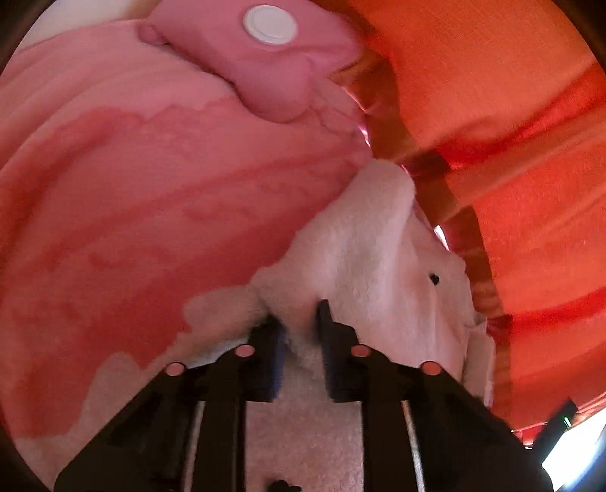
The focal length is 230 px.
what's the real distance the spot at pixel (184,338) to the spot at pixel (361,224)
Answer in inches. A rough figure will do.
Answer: 5 inches
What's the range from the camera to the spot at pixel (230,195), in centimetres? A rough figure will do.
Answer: 13 centimetres
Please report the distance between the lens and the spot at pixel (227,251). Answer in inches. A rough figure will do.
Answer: 4 inches
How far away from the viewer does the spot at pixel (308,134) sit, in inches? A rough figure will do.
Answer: 8 inches
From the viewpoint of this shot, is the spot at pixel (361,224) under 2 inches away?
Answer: no
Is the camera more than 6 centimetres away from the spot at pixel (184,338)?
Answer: yes
